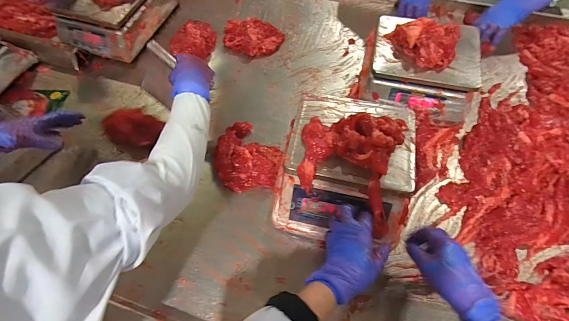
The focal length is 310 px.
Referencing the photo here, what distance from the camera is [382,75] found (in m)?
0.668

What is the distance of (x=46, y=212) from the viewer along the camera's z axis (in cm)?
28.5

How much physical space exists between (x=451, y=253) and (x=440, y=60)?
0.405 meters

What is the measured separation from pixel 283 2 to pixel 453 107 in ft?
1.898

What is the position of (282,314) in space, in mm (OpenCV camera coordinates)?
(-3, 180, 363)

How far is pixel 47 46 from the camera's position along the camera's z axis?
0.822 m

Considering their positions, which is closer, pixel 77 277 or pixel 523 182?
pixel 77 277

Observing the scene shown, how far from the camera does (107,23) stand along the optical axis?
0.751 m

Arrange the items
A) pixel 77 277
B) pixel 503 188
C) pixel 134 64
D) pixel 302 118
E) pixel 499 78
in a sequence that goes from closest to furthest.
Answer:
pixel 77 277, pixel 302 118, pixel 503 188, pixel 499 78, pixel 134 64

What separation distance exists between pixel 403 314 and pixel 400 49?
528mm

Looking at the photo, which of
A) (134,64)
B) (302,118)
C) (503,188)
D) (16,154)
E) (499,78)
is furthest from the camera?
(134,64)

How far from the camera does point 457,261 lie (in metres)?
0.423

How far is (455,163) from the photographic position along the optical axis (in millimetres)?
670

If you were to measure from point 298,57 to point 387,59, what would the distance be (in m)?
0.265

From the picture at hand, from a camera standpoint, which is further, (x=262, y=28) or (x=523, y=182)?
(x=262, y=28)

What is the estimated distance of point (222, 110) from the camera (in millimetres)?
751

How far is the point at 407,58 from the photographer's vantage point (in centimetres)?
67.4

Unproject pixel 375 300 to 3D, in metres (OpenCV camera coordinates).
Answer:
(0.158, 0.242, 0.537)

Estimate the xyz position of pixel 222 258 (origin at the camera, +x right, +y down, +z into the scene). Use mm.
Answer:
(-112, 178, 563)

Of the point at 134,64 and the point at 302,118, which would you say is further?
the point at 134,64

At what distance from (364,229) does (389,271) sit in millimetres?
151

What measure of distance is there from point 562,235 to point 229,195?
0.633 metres

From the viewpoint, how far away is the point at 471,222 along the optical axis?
0.594m
